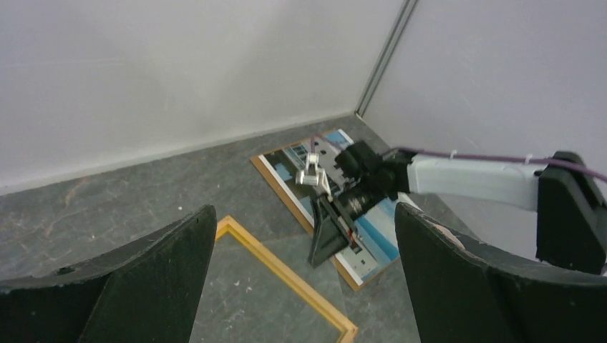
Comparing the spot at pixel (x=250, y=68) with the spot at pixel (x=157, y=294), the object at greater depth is the spot at pixel (x=250, y=68).
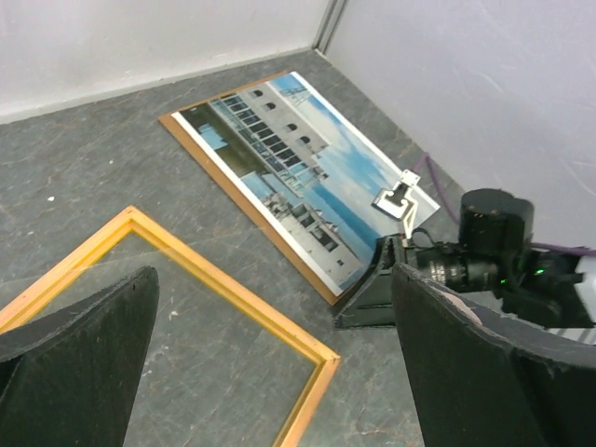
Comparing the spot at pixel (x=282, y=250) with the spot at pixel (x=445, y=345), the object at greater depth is the spot at pixel (x=282, y=250).
